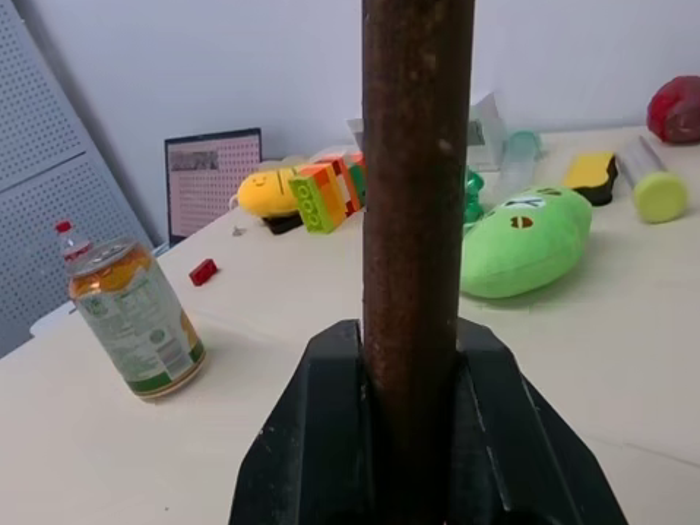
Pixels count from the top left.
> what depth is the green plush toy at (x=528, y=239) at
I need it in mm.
360
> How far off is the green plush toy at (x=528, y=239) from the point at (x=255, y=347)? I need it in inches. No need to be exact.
9
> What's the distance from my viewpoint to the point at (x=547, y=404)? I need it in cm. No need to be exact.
7
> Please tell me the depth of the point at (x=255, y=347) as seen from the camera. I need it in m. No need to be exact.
0.44
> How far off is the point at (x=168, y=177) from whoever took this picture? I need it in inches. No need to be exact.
47
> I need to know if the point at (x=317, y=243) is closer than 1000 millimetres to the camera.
yes
